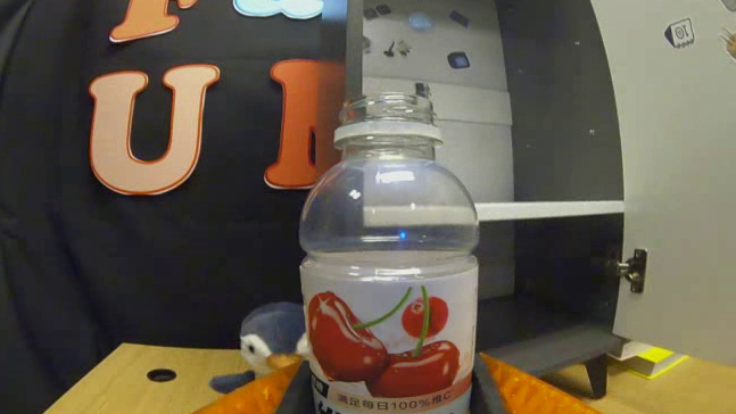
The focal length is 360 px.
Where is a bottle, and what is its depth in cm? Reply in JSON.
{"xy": [387, 220], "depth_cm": 11.0}
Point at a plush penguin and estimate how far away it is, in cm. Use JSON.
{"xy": [271, 331], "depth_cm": 32.8}
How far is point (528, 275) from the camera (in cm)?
58.3
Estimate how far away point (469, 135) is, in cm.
63.2
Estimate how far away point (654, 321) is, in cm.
31.8
